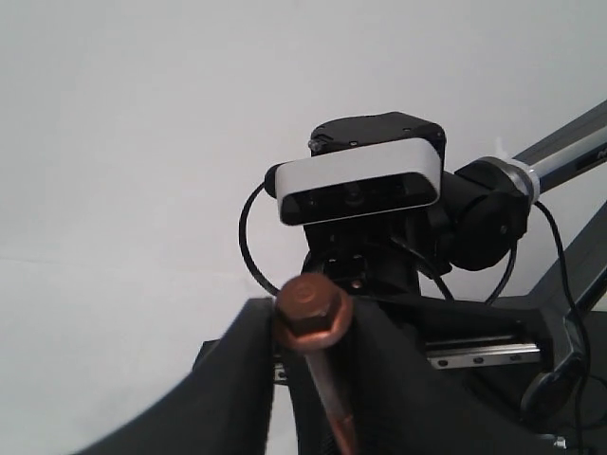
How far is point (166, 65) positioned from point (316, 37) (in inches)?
7.70

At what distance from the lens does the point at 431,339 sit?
0.710 feet

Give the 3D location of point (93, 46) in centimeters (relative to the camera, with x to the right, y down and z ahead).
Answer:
(-26.2, -19.9, 58.7)

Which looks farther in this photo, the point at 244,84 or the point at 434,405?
the point at 244,84

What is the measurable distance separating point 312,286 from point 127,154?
60.1 centimetres

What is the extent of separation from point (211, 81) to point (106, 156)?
0.18m

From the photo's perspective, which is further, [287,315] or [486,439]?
[287,315]

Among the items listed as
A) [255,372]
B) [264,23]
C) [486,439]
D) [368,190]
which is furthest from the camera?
[264,23]

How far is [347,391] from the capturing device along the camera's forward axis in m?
0.11

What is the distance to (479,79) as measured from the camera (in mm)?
641

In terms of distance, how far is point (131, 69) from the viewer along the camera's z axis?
23.69 inches

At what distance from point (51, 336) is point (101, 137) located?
0.26 meters

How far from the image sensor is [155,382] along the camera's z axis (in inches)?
20.80

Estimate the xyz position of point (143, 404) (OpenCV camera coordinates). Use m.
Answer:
(-0.170, 0.208, 0.499)

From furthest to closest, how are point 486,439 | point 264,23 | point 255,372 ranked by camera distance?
point 264,23
point 255,372
point 486,439

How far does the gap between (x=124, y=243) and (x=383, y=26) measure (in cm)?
47.7

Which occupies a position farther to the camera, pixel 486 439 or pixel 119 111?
pixel 119 111

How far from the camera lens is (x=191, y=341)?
0.60 metres

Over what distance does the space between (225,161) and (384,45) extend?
0.27 m

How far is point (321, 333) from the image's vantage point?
0.332ft

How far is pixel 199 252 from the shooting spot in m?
0.72

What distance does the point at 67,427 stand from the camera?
462 mm

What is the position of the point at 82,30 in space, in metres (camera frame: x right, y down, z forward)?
(-0.272, -0.216, 0.579)
